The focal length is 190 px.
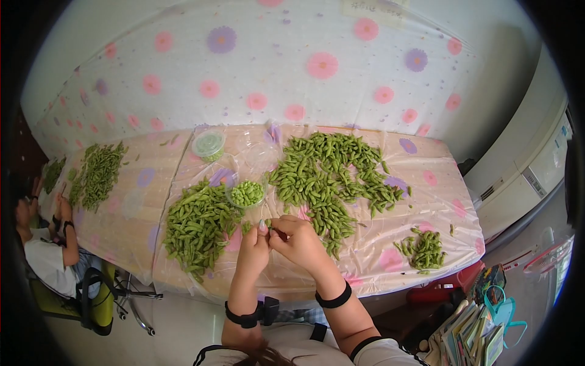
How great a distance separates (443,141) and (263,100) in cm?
91.6

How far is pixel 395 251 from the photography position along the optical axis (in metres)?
0.452

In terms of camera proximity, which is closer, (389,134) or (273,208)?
(273,208)

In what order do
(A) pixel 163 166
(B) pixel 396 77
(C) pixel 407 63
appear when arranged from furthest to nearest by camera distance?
(A) pixel 163 166
(B) pixel 396 77
(C) pixel 407 63

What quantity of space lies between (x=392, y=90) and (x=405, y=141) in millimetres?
256

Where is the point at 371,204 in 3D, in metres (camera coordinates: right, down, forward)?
(0.231, 0.068, 0.529)

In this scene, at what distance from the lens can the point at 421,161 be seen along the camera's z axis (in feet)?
2.146

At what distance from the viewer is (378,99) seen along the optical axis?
1.962 ft

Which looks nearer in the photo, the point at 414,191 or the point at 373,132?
the point at 414,191

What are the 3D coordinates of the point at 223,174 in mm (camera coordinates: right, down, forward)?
(-226, -22, 568)

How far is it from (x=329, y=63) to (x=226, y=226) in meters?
0.568

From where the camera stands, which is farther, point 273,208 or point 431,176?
point 431,176

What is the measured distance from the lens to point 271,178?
56.4 centimetres

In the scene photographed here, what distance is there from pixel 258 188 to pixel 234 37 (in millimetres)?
462

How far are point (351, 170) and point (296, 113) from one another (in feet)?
0.947

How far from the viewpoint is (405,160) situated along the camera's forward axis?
2.112 feet

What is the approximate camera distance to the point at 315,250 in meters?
0.290

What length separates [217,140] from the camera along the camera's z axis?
0.564 m

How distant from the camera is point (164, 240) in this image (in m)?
0.418

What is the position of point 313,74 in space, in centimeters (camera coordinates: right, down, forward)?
(5.9, -34.0, 52.9)

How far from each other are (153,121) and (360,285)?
3.278ft

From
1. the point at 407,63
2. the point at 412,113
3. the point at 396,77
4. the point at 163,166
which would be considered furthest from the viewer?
the point at 412,113

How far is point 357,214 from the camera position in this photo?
510mm
